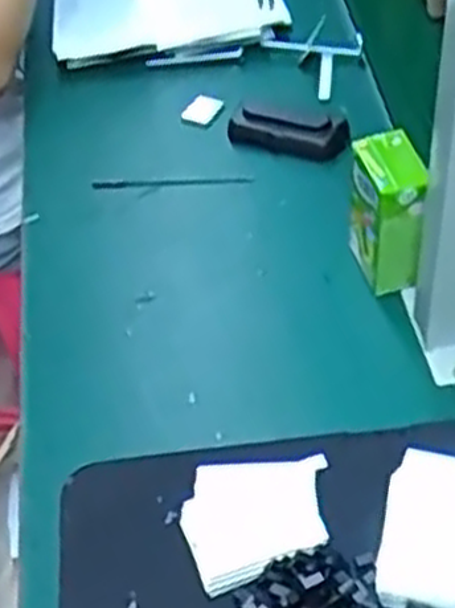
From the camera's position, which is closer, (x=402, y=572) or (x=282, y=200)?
(x=402, y=572)

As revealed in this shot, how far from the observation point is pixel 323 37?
0.98 meters

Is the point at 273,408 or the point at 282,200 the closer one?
the point at 273,408

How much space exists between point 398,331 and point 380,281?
0.04 m

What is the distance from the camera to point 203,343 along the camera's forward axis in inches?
29.98

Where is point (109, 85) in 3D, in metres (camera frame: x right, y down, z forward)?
(-0.119, -0.218, 1.000)

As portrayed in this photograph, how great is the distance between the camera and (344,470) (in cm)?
66.5

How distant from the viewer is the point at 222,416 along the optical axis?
0.71 m

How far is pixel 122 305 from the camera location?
0.79 meters

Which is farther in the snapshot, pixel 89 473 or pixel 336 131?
pixel 336 131

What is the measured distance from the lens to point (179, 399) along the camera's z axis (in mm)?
727

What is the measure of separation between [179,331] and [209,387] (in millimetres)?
63

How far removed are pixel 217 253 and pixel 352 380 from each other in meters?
0.17

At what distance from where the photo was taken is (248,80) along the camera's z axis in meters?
0.99

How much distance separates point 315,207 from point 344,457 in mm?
252

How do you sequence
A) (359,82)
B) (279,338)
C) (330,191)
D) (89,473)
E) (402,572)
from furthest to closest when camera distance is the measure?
(359,82)
(330,191)
(279,338)
(89,473)
(402,572)

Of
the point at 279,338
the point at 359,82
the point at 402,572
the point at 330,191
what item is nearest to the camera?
the point at 402,572

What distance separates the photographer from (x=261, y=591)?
23.53 inches

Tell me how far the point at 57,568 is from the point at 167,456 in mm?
107

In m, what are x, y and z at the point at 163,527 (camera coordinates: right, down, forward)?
(-0.042, 0.148, 0.643)

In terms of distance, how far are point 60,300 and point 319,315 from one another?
8.27 inches

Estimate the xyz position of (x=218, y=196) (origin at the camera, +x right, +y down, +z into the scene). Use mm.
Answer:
(-8, -93, 868)

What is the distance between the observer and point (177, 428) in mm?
704
